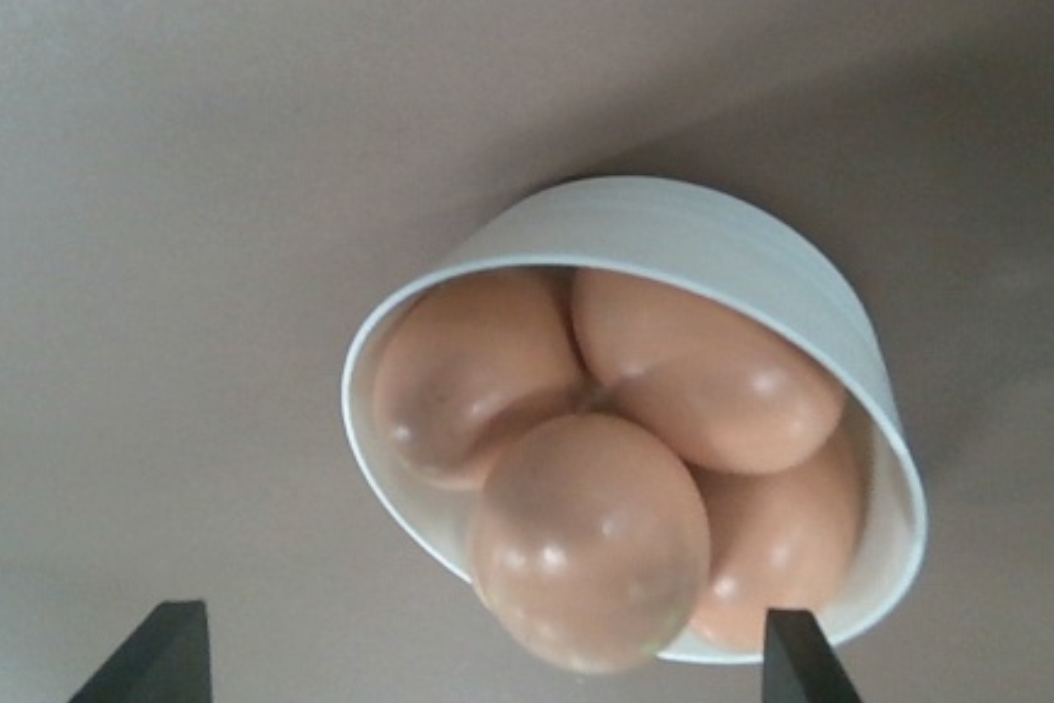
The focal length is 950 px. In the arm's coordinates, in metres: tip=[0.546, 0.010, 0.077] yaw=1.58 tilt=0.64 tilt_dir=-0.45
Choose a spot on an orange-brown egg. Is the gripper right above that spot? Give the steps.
Orange-brown egg: at (479, 362)
Where the gripper would land: (510, 592)
Gap right in the image ~ -0.017 m
Gap up in the image ~ 0.023 m
Image right, in the arm's axes = (cos(yaw), sin(yaw)) = (cos(1.58), sin(1.58)) = (-0.009, 1.000)
Image up, in the arm's axes = (-sin(yaw), cos(yaw)) = (-1.000, -0.009)
Move = gap right * image right + gap up * image up = -0.017 * (-0.009, 1.000) + 0.023 * (-1.000, -0.009) = (-0.023, -0.017) m
Goal = tip + move = (0.546, 0.010) + (-0.023, -0.017) = (0.523, -0.007) m
Length of the move = sqrt((-0.023)**2 + (-0.017)**2) = 0.029 m
Lined up (within 0.02 m)? 0.029 >= 0.02, so no
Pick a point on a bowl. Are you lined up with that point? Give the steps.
Bowl: at (684, 235)
Where the gripper would land: (510, 592)
Gap right in the image ~ 0.018 m
Gap up in the image ~ 0.052 m
Image right, in the arm's axes = (cos(yaw), sin(yaw)) = (cos(1.58), sin(1.58)) = (-0.009, 1.000)
Image up, in the arm's axes = (-sin(yaw), cos(yaw)) = (-1.000, -0.009)
Move = gap right * image right + gap up * image up = 0.018 * (-0.009, 1.000) + 0.052 * (-1.000, -0.009) = (-0.052, 0.018) m
Goal = tip + move = (0.546, 0.010) + (-0.052, 0.018) = (0.494, 0.028) m
Length of the move = sqrt((-0.052)**2 + 0.018**2) = 0.055 m
Lined up (within 0.02 m)? 0.055 >= 0.02, so no
